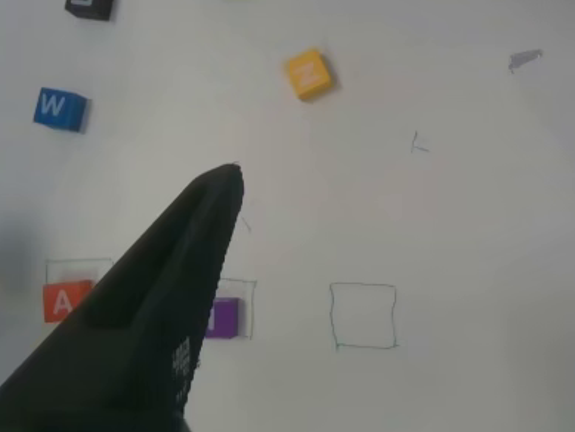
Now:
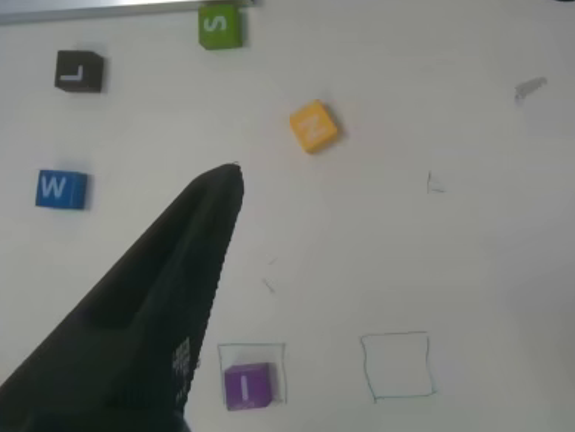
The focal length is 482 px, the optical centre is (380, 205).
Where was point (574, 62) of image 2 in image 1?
[571, 39]
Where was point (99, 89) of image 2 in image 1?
[107, 17]
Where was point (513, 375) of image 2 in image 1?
[475, 337]
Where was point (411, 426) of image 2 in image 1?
[369, 376]
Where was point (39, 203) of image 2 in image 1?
[37, 119]
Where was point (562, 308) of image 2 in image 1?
[530, 278]
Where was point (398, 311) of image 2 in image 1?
[369, 263]
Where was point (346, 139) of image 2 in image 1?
[339, 91]
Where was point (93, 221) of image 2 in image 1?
[88, 144]
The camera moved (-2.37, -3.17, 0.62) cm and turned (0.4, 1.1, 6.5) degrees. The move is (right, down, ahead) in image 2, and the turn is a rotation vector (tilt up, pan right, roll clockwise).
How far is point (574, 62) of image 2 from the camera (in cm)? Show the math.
Match in image 1: (571, 39)
Lens distortion: small
With the camera's turn undone = (571, 39) rotated by (-0.4, -1.1, -6.5) degrees = (540, 24)
Parallax in y = 24 - 62 = -38 px
Pixels from centre = 24 - 205 = -181 px
Depth = (focal length * move down - pixels from centre * move ahead) / parallax = (482 * (-3.17) - (-181) * 0.62) / (-38) = (-1527.94 - (-112.22)) / (-38) = -1415.72 / (-38) = 37.3 cm
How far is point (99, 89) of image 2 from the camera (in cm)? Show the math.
Match in image 1: (107, 17)
Lens distortion: small
With the camera's turn undone = (107, 17) rotated by (-0.4, -1.1, -6.5) degrees = (76, 52)
Parallax in y = 52 - 89 = -37 px
Pixels from centre = 52 - 205 = -153 px
Depth = (focal length * move down - pixels from centre * move ahead) / parallax = (482 * (-3.17) - (-153) * 0.62) / (-37) = (-1527.94 - (-94.86)) / (-37) = -1433.08 / (-37) = 38.7 cm
